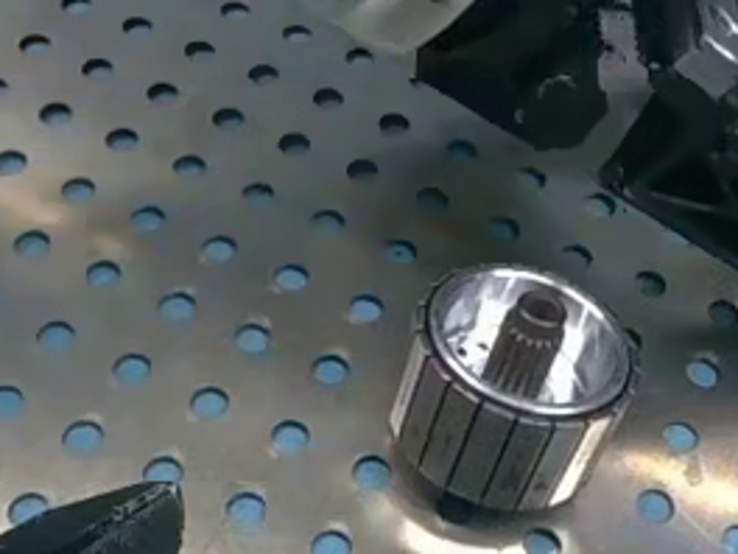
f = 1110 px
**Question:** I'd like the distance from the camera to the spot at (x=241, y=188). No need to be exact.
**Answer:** 9in

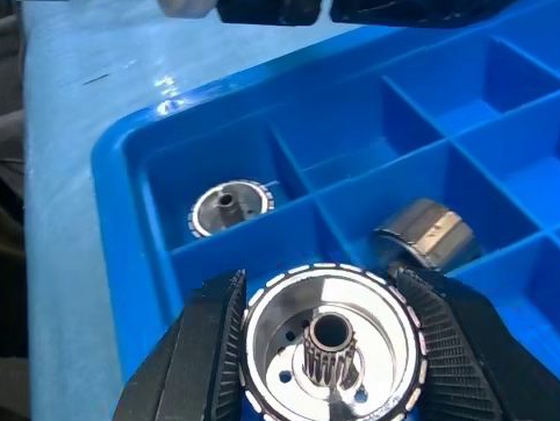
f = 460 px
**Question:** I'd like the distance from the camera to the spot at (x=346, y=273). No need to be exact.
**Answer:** 4in

